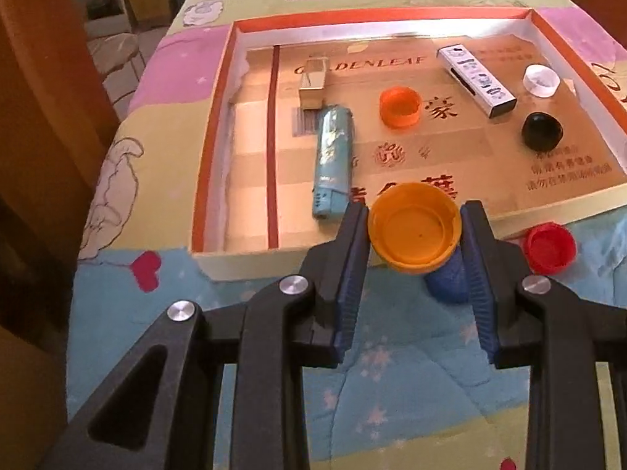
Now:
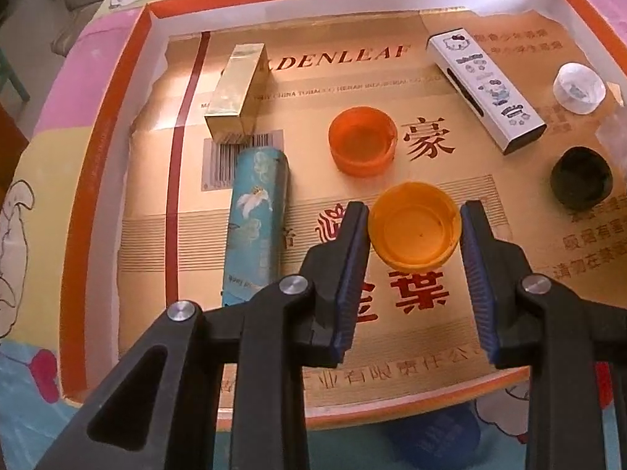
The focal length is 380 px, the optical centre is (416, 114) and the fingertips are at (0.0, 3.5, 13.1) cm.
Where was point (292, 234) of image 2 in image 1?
[356, 160]
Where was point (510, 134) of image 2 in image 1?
[492, 103]
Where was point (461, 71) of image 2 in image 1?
[460, 68]
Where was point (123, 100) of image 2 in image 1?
[226, 84]
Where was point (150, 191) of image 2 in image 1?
[251, 138]
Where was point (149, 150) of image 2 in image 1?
[246, 115]
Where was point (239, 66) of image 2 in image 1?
[314, 63]
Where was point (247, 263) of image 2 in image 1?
[332, 170]
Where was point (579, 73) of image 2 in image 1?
[542, 72]
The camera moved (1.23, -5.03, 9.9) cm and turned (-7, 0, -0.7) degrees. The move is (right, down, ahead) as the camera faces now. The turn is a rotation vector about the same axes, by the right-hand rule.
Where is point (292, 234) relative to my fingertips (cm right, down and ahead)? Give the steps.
In image 1: (356, 160)
Lens distortion: too large to triangulate
Estimated depth ≈ 14.5 cm
Right of the camera ≈ -5.1 cm
Down from the camera ≈ 4.9 cm
From the fingertips = (right, down, depth) − fingertips = (-5.1, 4.9, 14.5) − (0.0, 3.5, 13.1) = (-5.1, 1.4, 1.4) cm
Between the fingers? no
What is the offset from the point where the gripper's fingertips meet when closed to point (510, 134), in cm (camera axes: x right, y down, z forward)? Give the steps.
In image 1: (492, 103)
Lens distortion: small
With the camera's turn undone = (492, 103) rotated by (7, 0, 0.7) degrees = (493, 57)
Parallax in y = 57 − 134 = -77 px
Pixels from centre = 57 − 114 = -57 px
Depth = (focal length × move down − pixels from centre × move ahead) ÷ parallax = (380 × (-5.03) − (-57) × 9.9) ÷ (-77) = (-1911.4 − (-564.3)) ÷ (-77) = -1347.1 ÷ (-77) = 17.5 cm
Right of the camera = (x − centre x) × depth ÷ focal length = (510 − 416) × 17.5 ÷ 380 = 4.3 cm
Down from the camera = (y − centre y) × depth ÷ focal length = (134 − 114) × 17.5 ÷ 380 = 0.9 cm
From the fingertips = (right, down, depth) − fingertips = (4.3, 0.9, 17.5) − (0.0, 3.5, 13.1) = (4.3, -2.6, 4.4) cm
Between the fingers? no
